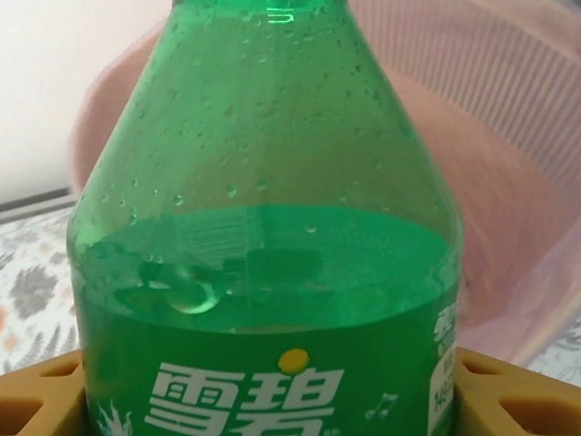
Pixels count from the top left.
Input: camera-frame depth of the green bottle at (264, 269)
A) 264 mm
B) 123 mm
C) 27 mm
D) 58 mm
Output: D
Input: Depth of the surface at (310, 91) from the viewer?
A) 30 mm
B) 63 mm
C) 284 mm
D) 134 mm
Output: B
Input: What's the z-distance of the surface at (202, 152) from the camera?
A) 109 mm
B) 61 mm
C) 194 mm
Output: B
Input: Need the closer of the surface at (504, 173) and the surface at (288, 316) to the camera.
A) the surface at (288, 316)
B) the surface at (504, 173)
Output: A
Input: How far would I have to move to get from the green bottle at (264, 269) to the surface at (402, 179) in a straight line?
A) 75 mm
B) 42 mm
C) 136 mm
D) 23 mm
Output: D
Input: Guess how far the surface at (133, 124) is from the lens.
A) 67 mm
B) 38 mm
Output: A
